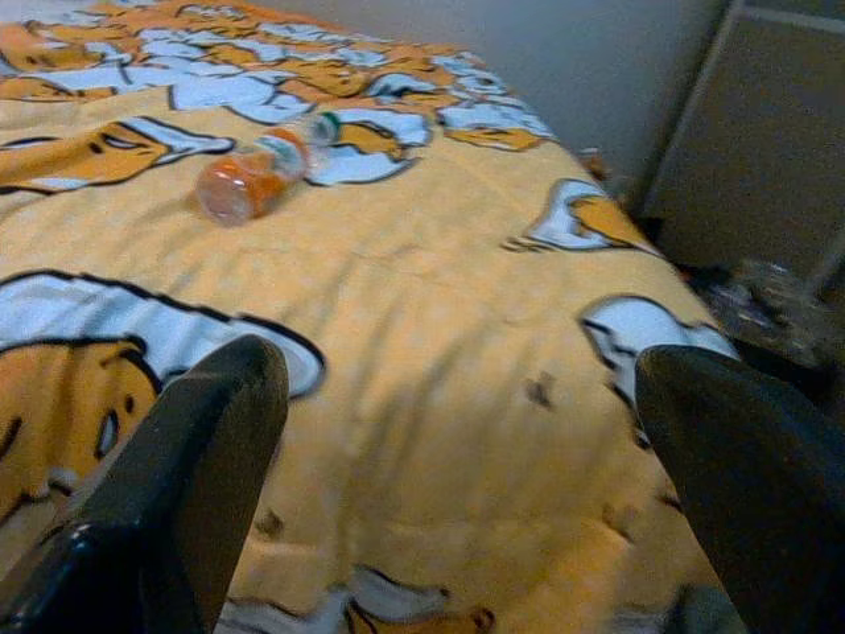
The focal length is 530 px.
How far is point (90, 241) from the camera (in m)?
0.369
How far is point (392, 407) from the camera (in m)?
0.352
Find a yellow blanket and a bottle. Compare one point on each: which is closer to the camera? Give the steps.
Yellow blanket: at (458, 300), depth ~ 38.9 cm
Bottle: at (239, 188), depth ~ 42.9 cm
Depths: 38.9 < 42.9
Closer: yellow blanket
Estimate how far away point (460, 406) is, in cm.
36.2
